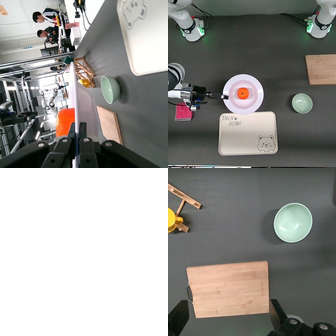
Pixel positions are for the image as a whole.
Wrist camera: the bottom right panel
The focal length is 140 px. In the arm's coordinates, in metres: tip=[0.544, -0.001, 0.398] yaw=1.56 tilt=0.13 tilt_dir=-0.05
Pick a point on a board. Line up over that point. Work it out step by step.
Board: pixel (230, 288)
Where the gripper would land: (236, 249)
Offset right in the image ≈ -0.029 m
Offset up in the image ≈ -0.164 m
Image right, in the arm's axes = (cos(yaw), sin(yaw)) = (cos(1.56), sin(1.56)) = (0.011, 1.000)
Image up, in the arm's axes = (-sin(yaw), cos(yaw)) = (-1.000, 0.011)
Move = offset right * image right + offset up * image up = -0.029 * (0.011, 1.000) + (-0.164) * (-1.000, 0.011) = (0.164, -0.031) m
Target = tip + move = (0.544, -0.001) + (0.164, -0.031) = (0.708, -0.032) m
Distance to move = sqrt(0.164^2 + (-0.031)^2) = 0.167 m
Already lined up (within 0.02 m)? 0.167 >= 0.02, so no
